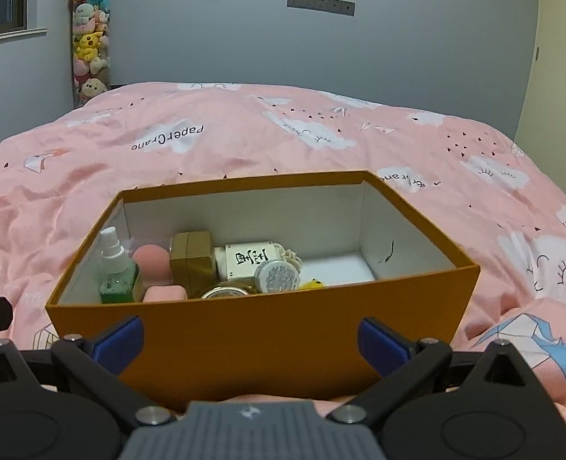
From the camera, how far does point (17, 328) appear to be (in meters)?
0.252

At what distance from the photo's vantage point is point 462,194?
635 mm

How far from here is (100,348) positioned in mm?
85

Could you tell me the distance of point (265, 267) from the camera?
1.029 ft

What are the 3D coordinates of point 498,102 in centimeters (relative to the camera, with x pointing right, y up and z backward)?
(162.5, 95.2, -198.1)

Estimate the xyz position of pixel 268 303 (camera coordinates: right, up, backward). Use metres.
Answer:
(-0.008, -0.041, -0.184)

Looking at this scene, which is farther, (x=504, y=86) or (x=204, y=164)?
(x=504, y=86)

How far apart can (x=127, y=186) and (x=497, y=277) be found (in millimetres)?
495

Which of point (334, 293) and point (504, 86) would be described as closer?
point (334, 293)

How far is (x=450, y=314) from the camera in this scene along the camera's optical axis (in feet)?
0.712

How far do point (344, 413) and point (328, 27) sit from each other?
87.82 inches

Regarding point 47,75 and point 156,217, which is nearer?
point 156,217

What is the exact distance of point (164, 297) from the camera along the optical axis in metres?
0.292

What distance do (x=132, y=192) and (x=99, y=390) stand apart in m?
0.322

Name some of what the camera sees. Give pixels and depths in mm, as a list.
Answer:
- pink bedspread (34, 216): 379 mm
- silver-lidded jar (278, 277): 313 mm
- open orange cardboard box (413, 295): 202 mm
- gold carton (193, 260): 325 mm
- green spray bottle (117, 274): 258 mm

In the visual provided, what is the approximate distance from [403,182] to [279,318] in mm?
559

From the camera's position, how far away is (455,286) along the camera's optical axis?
20.7cm

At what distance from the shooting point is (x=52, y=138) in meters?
0.638
